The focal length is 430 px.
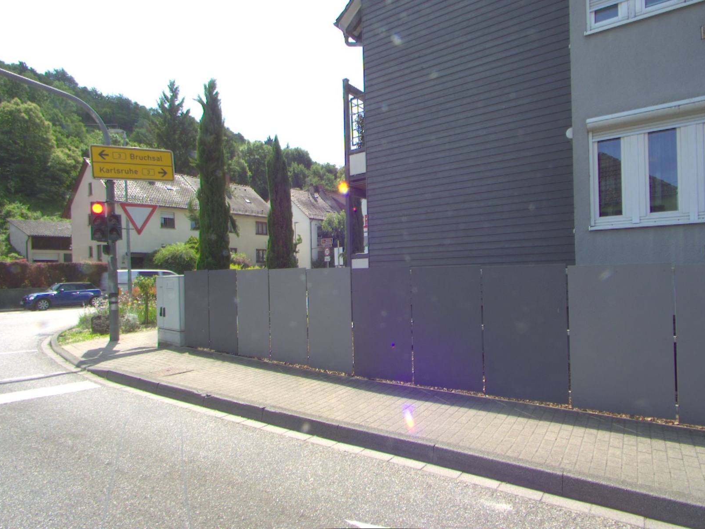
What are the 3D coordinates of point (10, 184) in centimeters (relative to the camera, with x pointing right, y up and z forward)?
(-4574, 1023, 6008)

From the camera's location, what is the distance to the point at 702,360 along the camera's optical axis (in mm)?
3710

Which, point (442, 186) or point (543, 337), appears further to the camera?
point (442, 186)

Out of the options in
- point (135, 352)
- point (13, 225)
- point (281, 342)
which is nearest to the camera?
point (281, 342)

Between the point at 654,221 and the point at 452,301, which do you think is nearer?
the point at 452,301

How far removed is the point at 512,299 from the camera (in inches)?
184

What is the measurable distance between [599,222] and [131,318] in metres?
11.2

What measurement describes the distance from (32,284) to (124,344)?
71.4 feet

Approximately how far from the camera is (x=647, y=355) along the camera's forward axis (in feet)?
12.9

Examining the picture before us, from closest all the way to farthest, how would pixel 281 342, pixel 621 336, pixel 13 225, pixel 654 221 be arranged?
pixel 621 336, pixel 654 221, pixel 281 342, pixel 13 225

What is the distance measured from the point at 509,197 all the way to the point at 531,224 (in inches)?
24.8

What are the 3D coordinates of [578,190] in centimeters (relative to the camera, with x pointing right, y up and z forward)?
(378, 118, 709)

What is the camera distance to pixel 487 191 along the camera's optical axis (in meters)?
8.02

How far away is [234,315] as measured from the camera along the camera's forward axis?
758 cm

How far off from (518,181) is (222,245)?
6508 mm

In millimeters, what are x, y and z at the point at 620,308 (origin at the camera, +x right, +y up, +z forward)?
(2608, -408, 4092)

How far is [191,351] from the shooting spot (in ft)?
26.2

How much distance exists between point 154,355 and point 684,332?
25.4 feet

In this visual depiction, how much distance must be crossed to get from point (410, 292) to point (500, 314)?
1.15 meters

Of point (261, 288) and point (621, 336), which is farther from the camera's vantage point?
point (261, 288)

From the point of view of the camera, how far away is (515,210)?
7.75 metres

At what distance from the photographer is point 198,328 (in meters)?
8.32

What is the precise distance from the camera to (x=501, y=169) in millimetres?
7911
